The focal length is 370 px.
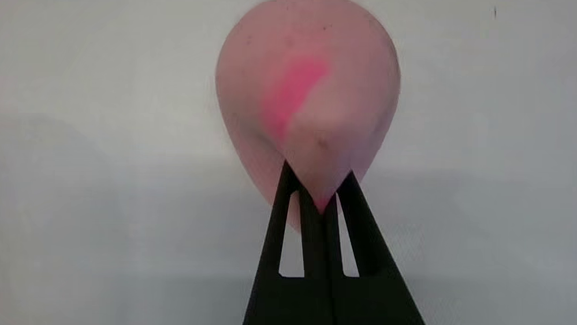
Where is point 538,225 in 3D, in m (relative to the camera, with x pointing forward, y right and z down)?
(0.161, 0.107, 0.027)

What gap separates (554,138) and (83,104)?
0.199 m

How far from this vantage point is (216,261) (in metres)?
0.151

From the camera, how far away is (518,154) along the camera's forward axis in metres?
0.162

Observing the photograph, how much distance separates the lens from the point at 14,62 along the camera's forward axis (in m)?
0.149

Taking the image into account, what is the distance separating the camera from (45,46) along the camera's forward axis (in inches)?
5.92

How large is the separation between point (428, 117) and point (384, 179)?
3.2 cm

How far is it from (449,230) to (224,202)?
0.311 ft

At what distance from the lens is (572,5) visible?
0.547 feet

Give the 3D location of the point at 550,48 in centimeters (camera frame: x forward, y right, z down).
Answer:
(16.5, 11.3, -4.9)

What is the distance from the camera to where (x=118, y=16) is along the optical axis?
0.502 ft

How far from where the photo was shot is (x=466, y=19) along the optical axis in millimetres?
163

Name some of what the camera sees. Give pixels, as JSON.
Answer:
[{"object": "peach", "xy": [308, 80]}]

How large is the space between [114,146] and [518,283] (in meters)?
0.179

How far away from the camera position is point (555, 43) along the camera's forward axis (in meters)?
0.165
